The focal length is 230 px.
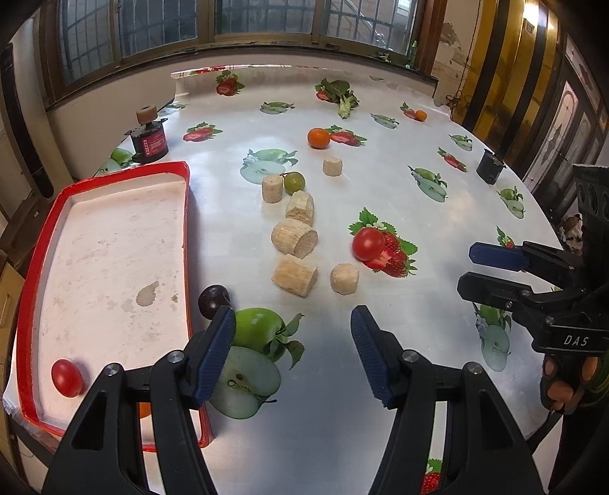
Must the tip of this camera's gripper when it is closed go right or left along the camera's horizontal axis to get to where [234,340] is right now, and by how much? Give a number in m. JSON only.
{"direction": "left", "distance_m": 0.046}

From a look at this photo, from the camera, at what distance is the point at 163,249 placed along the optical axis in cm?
21.2

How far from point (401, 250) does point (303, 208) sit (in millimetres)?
117

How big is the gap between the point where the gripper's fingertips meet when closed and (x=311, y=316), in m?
0.065

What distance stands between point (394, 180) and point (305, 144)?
15.5 centimetres

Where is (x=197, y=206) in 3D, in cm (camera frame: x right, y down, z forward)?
(-11.2, -5.1, 25.8)

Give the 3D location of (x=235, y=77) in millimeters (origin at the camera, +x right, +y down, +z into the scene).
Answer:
(-153, -457, 487)

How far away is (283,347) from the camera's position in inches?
6.77

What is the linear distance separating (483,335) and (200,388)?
270mm

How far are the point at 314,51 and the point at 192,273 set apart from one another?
134.5cm

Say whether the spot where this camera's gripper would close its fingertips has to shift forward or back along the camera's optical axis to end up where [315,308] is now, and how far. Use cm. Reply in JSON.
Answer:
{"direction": "forward", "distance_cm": 6.4}

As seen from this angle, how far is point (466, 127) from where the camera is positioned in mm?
1066

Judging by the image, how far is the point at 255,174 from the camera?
0.301 meters

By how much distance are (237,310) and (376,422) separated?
0.147 metres

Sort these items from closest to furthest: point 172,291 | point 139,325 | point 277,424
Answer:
1. point 277,424
2. point 139,325
3. point 172,291

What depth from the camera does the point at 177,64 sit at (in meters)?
0.907

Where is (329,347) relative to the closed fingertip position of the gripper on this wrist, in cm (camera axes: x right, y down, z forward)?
(2.9, 4.3, 4.4)

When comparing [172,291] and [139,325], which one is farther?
[172,291]

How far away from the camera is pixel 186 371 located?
0.070 m

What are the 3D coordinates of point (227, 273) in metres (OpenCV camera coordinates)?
(-0.059, 0.022, 0.208)

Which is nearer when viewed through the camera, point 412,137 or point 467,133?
point 412,137

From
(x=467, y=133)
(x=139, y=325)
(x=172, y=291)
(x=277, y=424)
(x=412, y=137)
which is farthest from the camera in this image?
(x=467, y=133)

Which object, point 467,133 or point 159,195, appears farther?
point 467,133

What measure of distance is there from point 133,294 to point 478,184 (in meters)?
0.604

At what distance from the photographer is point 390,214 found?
273 millimetres

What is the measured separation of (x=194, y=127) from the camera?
394 millimetres

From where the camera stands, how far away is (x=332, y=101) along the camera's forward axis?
529 mm
